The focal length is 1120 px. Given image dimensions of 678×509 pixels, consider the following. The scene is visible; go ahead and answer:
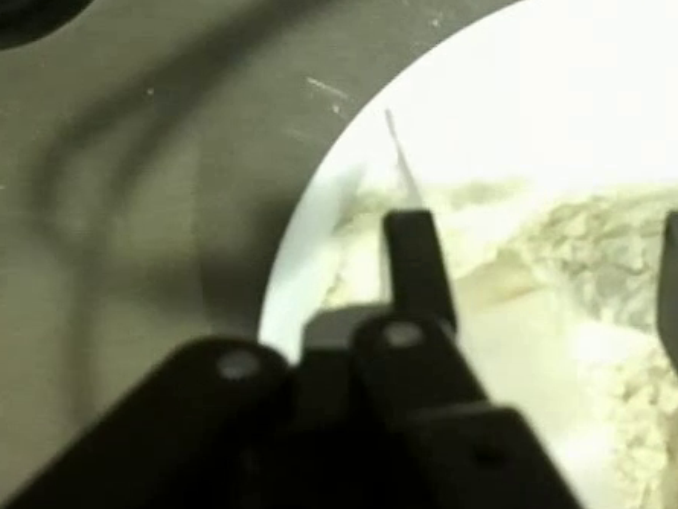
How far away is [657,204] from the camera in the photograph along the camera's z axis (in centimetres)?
21.4

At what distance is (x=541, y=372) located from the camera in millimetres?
222

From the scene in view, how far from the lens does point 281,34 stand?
298mm

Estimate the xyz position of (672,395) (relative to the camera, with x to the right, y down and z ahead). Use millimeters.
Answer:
(63, 27, 213)

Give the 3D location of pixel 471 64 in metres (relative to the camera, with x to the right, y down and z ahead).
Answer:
(0.026, -0.037, 0.217)

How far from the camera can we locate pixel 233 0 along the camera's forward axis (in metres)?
0.301

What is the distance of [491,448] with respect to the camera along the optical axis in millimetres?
99

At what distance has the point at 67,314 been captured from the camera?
1.034ft

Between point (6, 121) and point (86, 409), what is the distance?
0.084 meters

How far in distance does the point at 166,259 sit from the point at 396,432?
0.696 ft

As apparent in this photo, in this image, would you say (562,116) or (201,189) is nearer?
(562,116)

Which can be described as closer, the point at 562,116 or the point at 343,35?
the point at 562,116

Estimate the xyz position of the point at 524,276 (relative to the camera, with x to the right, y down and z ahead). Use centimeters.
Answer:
(3.7, 0.4, 22.1)

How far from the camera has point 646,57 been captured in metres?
0.213

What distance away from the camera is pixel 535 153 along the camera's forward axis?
21.8 centimetres

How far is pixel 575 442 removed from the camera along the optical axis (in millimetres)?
222

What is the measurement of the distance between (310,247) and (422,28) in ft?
0.288

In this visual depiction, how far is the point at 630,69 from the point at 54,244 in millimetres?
173

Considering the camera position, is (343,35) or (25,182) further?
(25,182)

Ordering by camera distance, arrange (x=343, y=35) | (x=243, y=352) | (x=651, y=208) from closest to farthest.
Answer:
(x=243, y=352) < (x=651, y=208) < (x=343, y=35)

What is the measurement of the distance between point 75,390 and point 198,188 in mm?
67

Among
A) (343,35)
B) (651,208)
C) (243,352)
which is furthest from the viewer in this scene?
(343,35)
